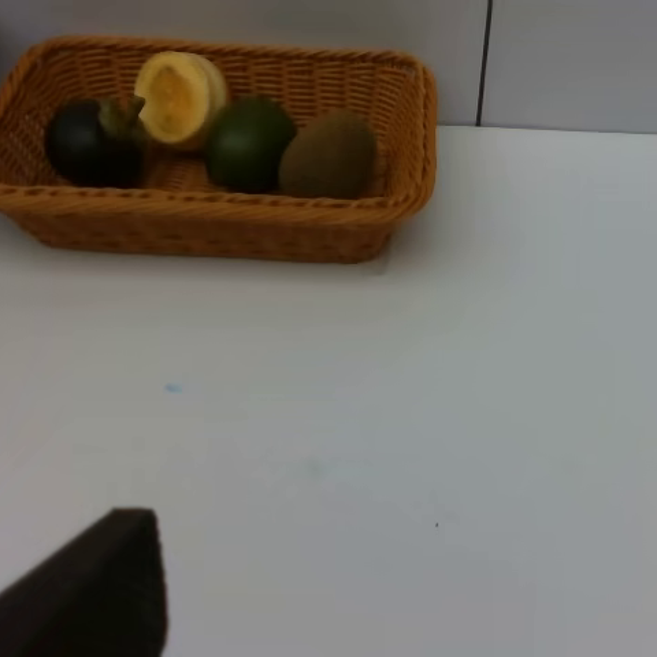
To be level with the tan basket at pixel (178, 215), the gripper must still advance 373 millimetres.
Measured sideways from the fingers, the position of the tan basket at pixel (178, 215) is 145 millimetres left.
